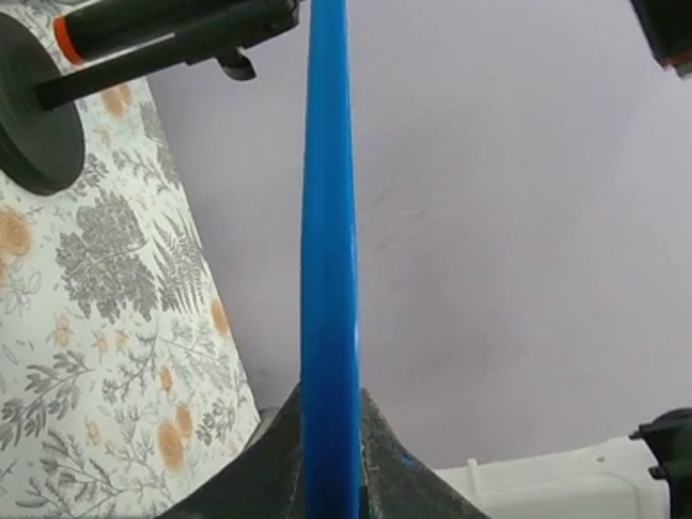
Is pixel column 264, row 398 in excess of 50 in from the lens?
No

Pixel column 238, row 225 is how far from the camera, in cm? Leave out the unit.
77.8

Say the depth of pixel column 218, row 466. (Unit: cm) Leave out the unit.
60.1

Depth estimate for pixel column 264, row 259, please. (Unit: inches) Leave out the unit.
30.9

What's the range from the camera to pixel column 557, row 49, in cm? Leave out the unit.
73.3

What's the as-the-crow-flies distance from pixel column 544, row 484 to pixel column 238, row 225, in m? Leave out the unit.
0.440

